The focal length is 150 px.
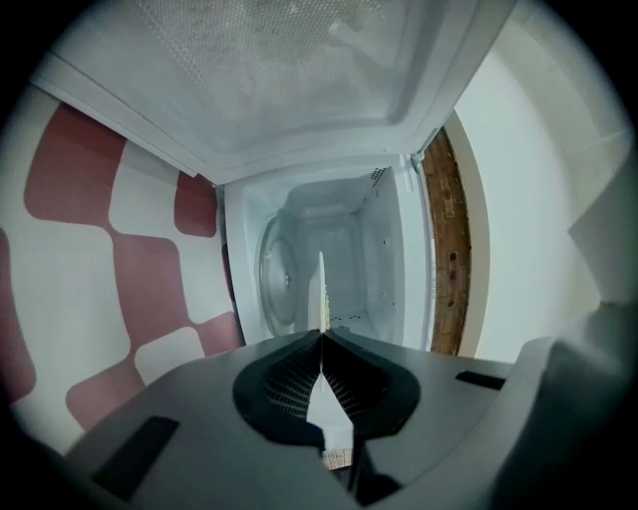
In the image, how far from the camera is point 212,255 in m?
0.17

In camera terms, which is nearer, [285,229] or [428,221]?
[428,221]

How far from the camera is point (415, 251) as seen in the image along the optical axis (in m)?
0.14

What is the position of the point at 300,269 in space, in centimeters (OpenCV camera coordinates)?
(-4.6, 4.1, 38.1)

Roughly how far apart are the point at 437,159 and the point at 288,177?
0.66 metres

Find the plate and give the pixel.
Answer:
(322, 283)

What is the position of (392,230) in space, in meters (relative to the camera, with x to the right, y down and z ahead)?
(0.087, -0.027, 0.166)

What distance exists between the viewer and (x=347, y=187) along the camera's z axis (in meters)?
0.21

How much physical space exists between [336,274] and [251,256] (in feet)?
0.86

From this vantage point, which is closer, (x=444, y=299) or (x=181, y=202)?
(x=181, y=202)

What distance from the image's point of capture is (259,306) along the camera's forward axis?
0.602 feet

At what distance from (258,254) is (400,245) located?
0.17 metres

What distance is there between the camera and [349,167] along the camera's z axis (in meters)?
0.15

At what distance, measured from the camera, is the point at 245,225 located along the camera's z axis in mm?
173

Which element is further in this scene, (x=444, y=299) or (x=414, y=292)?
(x=444, y=299)

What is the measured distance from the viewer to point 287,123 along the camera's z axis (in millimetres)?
92

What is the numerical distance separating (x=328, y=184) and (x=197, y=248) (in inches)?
7.45

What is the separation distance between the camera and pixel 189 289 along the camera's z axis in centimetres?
12.7
